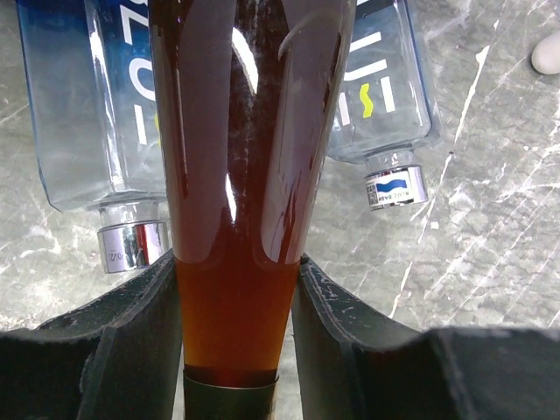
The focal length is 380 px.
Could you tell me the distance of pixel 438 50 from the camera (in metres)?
0.338

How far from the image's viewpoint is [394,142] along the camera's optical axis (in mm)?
209

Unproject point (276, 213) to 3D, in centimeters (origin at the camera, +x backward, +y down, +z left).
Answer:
(-11.0, 0.1, 0.1)

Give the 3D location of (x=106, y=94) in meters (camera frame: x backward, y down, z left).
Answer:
(-0.160, -0.050, 0.076)

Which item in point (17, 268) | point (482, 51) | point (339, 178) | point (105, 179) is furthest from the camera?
point (482, 51)

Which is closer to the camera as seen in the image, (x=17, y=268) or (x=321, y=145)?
(x=321, y=145)

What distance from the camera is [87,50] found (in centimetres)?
15.9

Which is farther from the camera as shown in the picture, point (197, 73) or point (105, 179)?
point (105, 179)

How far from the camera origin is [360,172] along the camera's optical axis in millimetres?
305

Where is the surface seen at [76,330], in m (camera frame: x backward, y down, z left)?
(-0.067, 0.022, 0.037)

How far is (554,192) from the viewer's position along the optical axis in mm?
356

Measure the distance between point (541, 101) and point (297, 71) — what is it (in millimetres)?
361

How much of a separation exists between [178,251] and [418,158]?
260mm

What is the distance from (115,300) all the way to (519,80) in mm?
400

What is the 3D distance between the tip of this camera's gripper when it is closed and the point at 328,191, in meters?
0.160

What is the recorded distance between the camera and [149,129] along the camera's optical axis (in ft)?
0.563

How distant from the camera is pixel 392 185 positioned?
0.710 ft

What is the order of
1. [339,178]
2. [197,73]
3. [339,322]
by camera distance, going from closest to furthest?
[339,322]
[197,73]
[339,178]

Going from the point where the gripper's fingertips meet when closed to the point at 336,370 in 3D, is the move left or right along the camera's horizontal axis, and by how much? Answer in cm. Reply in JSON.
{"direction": "right", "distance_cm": 2.5}

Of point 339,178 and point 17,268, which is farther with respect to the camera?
point 339,178

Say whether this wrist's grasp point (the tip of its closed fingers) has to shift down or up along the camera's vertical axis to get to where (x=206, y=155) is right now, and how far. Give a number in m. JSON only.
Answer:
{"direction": "up", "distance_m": 0.033}

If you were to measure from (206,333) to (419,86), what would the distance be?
6.36 inches

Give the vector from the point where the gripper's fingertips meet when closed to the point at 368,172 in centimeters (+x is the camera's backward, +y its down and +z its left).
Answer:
(-8.2, -4.1, -6.8)

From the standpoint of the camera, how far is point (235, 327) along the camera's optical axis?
0.114 m

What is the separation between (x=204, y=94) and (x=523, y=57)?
377 millimetres

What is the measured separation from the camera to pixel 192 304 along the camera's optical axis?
116 mm

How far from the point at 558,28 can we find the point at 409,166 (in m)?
0.292
